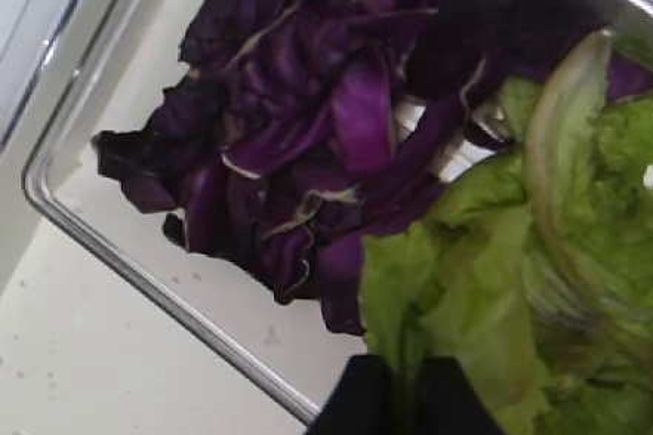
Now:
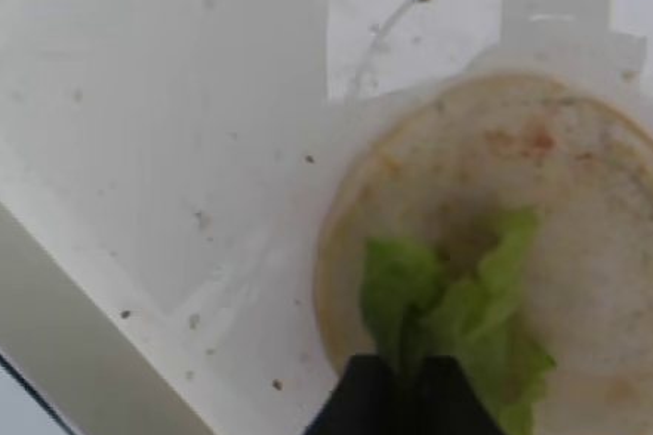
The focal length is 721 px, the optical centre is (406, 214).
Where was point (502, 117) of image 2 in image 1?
out of view
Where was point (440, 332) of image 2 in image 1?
moved
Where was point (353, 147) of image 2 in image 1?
out of view
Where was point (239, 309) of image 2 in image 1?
out of view
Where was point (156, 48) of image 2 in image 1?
out of view
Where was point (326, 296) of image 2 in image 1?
out of view
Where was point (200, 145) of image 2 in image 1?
out of view
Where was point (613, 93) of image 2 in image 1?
out of view
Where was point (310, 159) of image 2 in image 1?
out of view
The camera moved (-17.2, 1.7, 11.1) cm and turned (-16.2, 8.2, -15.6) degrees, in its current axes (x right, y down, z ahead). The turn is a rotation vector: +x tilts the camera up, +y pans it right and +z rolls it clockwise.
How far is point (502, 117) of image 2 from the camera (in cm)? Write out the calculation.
Match in image 1: out of view, so can't triangulate
Depth ≈ 14.4 cm
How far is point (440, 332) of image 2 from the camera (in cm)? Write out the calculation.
Match in image 1: it moved, so can't triangulate
Depth ≈ 12.1 cm
